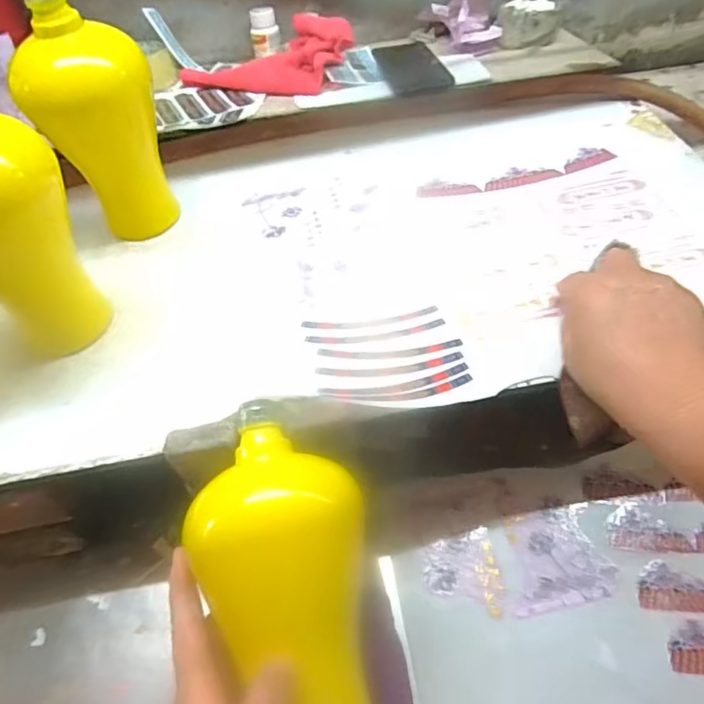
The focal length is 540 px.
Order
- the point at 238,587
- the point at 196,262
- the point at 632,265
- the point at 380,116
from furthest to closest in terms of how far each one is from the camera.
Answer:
the point at 380,116 → the point at 196,262 → the point at 632,265 → the point at 238,587

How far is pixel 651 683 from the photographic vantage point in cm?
37.4

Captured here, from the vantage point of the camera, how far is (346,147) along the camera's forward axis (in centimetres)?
61.1

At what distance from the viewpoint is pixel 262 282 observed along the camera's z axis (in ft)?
1.572

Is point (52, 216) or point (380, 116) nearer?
point (52, 216)

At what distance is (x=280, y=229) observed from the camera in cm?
52.9

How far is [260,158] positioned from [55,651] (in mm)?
502

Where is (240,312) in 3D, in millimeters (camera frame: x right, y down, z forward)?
(-94, -34, 460)

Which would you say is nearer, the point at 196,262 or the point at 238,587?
the point at 238,587

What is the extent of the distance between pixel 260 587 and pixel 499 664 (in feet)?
0.685

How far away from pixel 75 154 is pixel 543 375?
42.7cm

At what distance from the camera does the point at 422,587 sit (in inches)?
16.56

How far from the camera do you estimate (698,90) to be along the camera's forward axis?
2.815 ft

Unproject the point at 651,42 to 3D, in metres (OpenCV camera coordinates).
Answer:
(0.502, -0.519, 0.893)

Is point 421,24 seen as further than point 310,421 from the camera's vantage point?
Yes

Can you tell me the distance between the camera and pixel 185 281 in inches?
19.43

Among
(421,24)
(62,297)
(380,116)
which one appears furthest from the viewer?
(421,24)

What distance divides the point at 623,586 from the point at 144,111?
0.553m

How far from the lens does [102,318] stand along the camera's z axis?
18.13 inches

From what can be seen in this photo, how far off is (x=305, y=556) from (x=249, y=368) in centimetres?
16.3

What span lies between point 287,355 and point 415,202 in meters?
0.217

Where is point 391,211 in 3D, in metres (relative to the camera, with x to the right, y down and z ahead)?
(0.039, -0.138, 0.529)

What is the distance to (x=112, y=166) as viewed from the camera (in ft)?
1.597
